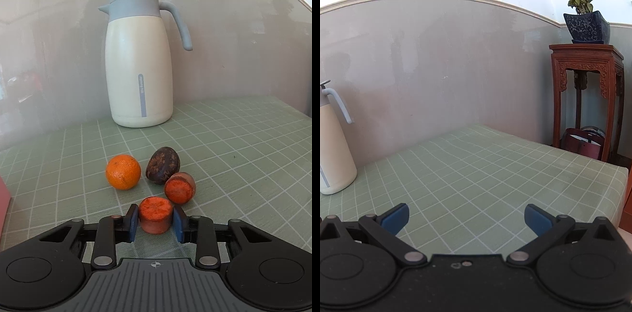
Q: Which one is less deep in the scene, the wooden stand at [610, 107] or the point at [424, 188]?
A: the point at [424, 188]
Q: Tell me the distance between the wooden stand at [610, 107] and the point at [487, 56].
A: about 53.3 cm
Q: What distance is the point at [392, 201] from the camera at?
A: about 30.1 cm
